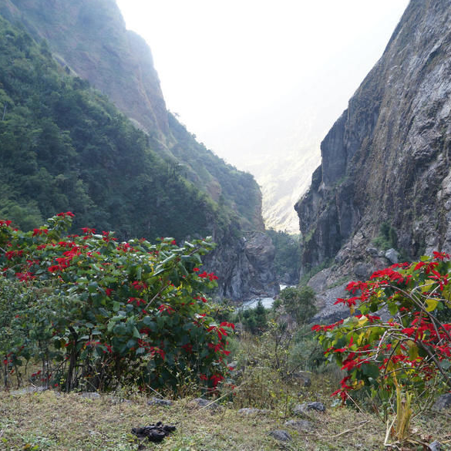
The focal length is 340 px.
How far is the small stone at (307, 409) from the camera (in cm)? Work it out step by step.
Edge pixels: (293, 412), (324, 405)
Physical span ≈ 31.3 cm
Span in pixels = √((324 − 293)² + (412 − 405)²) = 32 px
Depth = focal length × physical span / span in pixels = 340 × 31.3 / 32 = 332.6 cm
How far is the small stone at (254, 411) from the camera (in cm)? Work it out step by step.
Edge pixels: (237, 411), (268, 411)
Physical span ≈ 27.5 cm
Span in pixels = 268 − 237 = 31 px
Depth = focal length × physical span / span in pixels = 340 × 27.5 / 31 = 301.6 cm
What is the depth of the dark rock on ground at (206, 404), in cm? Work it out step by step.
Edge pixels: (191, 401), (218, 406)
Physical span ≈ 25.1 cm
Span in pixels = √((218 − 191)² + (406 − 401)²) = 27 px
Depth = focal length × physical span / span in pixels = 340 × 25.1 / 27 = 316.1 cm
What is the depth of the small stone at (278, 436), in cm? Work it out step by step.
Edge pixels: (269, 435), (290, 435)
Physical span ≈ 15.6 cm
Span in pixels = 290 − 269 = 21 px
Depth = focal length × physical span / span in pixels = 340 × 15.6 / 21 = 252.6 cm
